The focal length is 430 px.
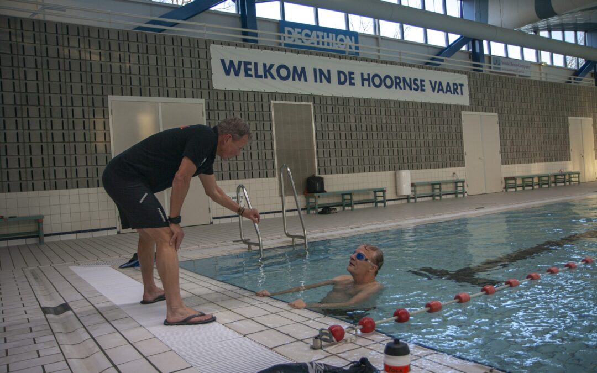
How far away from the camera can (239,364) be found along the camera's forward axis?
5.97 ft

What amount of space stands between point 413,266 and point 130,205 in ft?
9.07

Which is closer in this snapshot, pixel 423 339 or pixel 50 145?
pixel 423 339

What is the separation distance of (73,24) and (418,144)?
30.8 ft

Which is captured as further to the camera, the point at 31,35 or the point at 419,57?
the point at 419,57

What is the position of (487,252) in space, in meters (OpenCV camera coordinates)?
(2.05, 0.71, 4.66)

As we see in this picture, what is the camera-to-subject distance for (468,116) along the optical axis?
14273 mm

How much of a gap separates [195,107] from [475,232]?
6.06 metres

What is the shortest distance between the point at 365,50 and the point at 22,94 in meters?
10.0

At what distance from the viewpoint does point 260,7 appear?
12.6m

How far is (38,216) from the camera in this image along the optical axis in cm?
723

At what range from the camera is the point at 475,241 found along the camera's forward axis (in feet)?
17.6

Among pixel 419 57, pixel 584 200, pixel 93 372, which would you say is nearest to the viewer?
pixel 93 372

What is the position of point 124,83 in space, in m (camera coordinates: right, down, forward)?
(-3.38, -2.01, 8.38)

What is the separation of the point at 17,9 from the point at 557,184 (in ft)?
58.3

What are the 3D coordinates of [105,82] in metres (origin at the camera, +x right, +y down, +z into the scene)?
(-3.66, -1.99, 8.19)

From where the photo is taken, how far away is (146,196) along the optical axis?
2.47m

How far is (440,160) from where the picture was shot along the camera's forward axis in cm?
1343

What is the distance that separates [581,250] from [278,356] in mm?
3900

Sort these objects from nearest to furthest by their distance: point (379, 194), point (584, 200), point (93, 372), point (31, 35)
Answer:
point (93, 372) < point (31, 35) < point (584, 200) < point (379, 194)

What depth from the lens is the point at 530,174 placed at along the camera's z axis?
15922 mm

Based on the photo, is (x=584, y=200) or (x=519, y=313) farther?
(x=584, y=200)

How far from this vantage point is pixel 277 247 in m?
5.64
